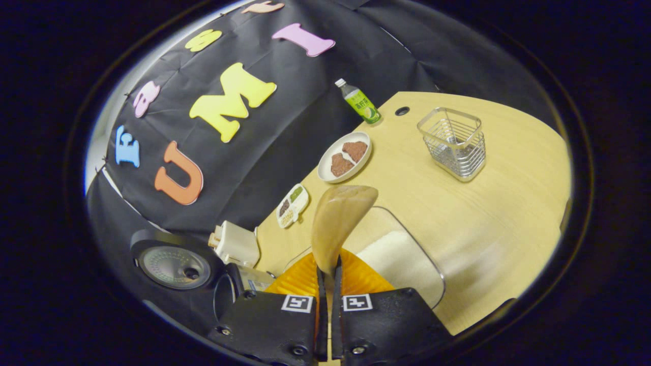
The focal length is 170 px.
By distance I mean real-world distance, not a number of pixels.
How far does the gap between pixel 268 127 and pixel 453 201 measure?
0.679m

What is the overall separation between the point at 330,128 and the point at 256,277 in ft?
2.187

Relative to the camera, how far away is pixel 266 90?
0.534m

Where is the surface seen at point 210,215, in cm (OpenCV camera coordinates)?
(-60.7, 17.4, 68.3)

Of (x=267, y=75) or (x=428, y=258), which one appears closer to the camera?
(x=428, y=258)

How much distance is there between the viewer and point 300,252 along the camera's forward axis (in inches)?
15.61

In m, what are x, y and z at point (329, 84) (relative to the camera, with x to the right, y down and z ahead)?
(0.014, -0.501, 0.576)

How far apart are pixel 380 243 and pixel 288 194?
448mm

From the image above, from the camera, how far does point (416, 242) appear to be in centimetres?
21.3

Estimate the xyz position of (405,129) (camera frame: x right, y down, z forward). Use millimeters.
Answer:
(219, -178, 388)

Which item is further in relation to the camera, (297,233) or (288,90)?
(288,90)

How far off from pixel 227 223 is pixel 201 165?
340 millimetres

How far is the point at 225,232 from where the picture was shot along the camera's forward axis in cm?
46.0

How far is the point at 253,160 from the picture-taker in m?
0.653

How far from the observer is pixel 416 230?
0.747 ft

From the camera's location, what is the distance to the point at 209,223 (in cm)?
69.2

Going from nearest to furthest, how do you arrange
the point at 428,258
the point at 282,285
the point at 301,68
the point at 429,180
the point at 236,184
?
the point at 282,285 < the point at 428,258 < the point at 429,180 < the point at 301,68 < the point at 236,184

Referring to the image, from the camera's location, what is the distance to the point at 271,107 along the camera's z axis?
574mm

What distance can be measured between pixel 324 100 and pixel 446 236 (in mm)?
684

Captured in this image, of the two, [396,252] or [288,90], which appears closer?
[396,252]

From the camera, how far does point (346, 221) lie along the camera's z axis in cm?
8.9

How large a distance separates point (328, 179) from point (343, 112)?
15.56 inches

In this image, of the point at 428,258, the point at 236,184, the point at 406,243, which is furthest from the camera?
the point at 236,184
